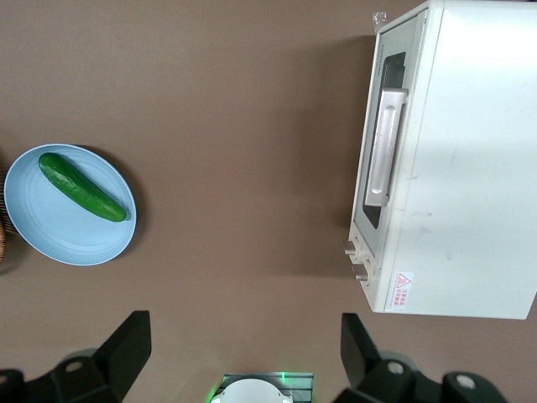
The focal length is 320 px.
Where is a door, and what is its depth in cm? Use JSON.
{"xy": [371, 193], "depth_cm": 38.3}
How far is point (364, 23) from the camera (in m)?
0.49
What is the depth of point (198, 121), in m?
0.54
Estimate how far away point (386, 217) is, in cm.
38.5
